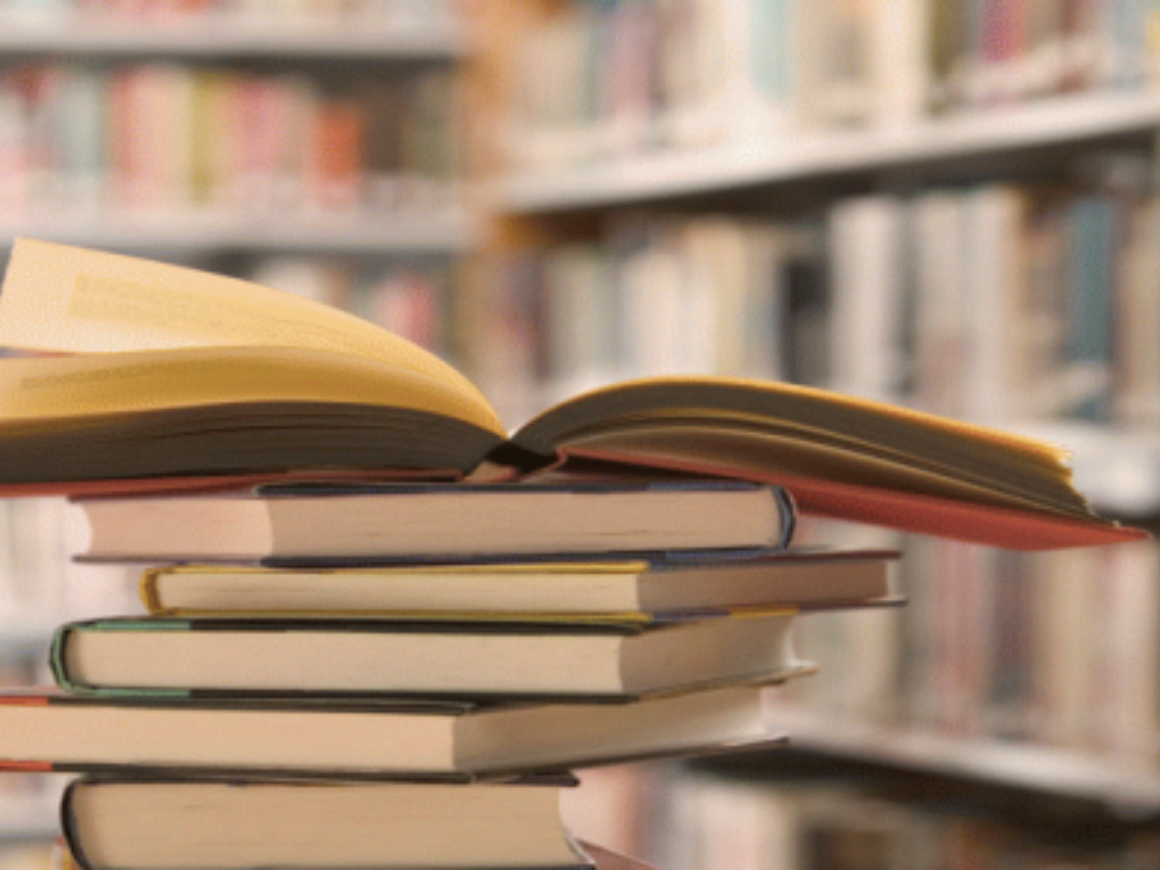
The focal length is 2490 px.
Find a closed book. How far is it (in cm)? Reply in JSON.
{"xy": [329, 732], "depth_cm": 59.7}
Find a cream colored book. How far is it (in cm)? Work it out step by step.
Position in the image: (525, 587)
Edge pixels: (140, 593), (886, 581)
Size in the image = sqrt((886 - 140)^2 + (593 - 581)^2) = 746 px
Actual size: about 18.3 cm
Distance from the camera = focal length * actual size / size in the image = 2490 * 18.3 / 746 = 61.1 cm
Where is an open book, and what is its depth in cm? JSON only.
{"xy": [415, 418], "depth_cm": 60.9}
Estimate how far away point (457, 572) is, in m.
0.604
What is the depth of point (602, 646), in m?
0.588
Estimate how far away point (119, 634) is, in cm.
61.6
